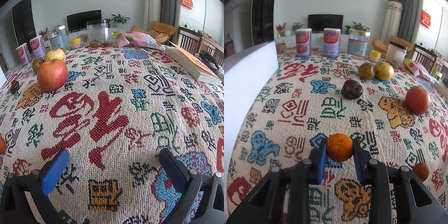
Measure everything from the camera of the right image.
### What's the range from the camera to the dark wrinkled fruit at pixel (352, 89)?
19.5 centimeters.

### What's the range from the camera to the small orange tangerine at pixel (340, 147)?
9.3 centimeters.

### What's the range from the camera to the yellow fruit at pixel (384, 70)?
25.4 centimeters.

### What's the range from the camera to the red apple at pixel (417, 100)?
17.9 centimeters.

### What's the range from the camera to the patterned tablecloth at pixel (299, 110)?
17.7 centimeters.

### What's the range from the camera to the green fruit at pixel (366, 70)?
25.0 centimeters.

